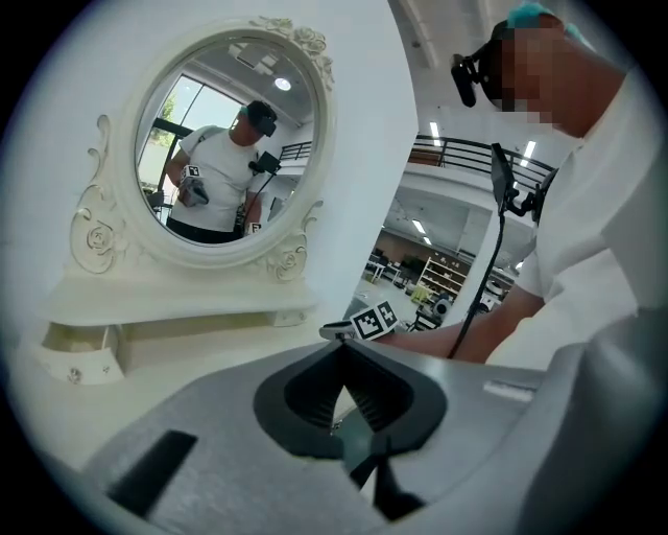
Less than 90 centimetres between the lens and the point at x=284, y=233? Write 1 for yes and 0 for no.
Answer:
1
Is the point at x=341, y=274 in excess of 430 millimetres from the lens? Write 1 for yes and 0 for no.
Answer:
1
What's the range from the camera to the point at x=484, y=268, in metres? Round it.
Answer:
Close to 2.02 metres.
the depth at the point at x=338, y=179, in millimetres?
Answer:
558 millimetres, roughly.
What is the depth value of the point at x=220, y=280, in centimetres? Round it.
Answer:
I'd say 38 centimetres.
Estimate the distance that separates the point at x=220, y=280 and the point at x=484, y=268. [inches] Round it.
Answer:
Just about 125 inches.
